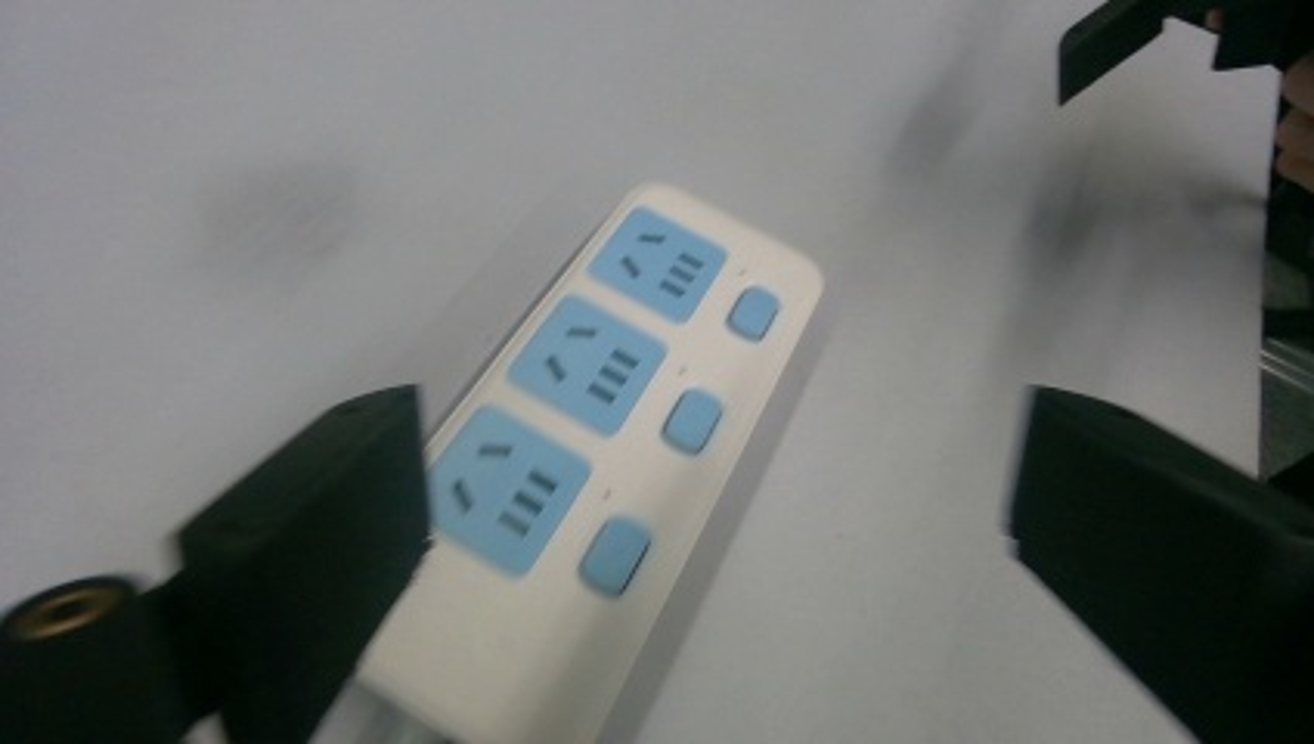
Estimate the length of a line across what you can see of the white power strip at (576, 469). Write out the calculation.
True size ≈ 7.0 cm
Edges: (457, 408), (697, 531)
Size in pixels = √((697 − 457)² + (531 − 408)²) = 270 px
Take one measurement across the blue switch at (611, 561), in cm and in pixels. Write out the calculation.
True size ≈ 1.8 cm
Edges: (597, 587), (634, 522)
Size in pixels = √((634 − 597)² + (587 − 522)²) = 75 px
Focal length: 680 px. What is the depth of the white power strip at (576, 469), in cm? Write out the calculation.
Depth = focal length × true size ÷ size in pixels = 680 × 7.0 ÷ 270 = 17.6 cm
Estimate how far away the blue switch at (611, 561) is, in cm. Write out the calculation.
Depth = focal length × true size ÷ size in pixels = 680 × 1.8 ÷ 75 = 16.3 cm
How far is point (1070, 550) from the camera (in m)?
0.081
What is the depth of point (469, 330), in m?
0.221
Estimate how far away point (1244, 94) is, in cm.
36.3
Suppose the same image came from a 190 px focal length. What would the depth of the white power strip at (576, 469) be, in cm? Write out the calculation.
Depth = focal length × true size ÷ size in pixels = 190 × 7.0 ÷ 270 = 4.9 cm
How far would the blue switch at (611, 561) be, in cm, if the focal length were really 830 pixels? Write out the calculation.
Depth = focal length × true size ÷ size in pixels = 830 × 1.8 ÷ 75 = 19.9 cm
